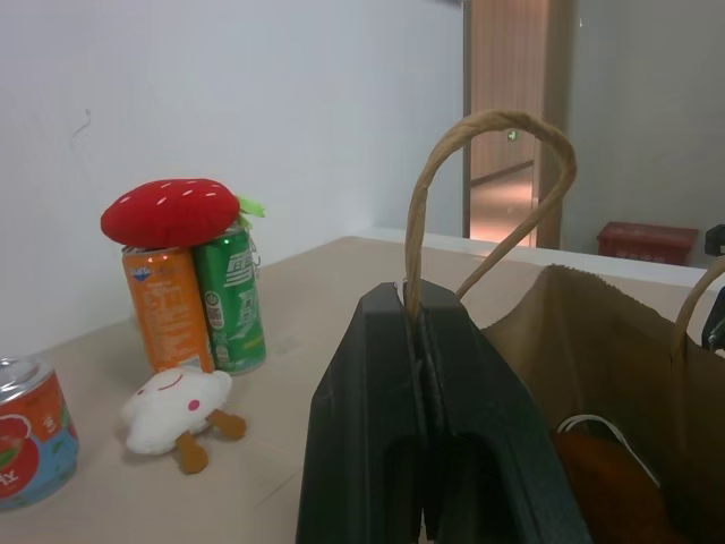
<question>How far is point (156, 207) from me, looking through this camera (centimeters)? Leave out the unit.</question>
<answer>37</answer>
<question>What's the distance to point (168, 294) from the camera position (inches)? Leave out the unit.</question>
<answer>15</answer>
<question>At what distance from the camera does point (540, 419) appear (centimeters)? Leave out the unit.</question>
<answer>6</answer>
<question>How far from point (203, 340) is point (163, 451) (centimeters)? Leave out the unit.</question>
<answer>11</answer>
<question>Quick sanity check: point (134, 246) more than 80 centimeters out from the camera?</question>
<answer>no</answer>
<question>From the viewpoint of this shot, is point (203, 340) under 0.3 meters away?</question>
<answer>no</answer>
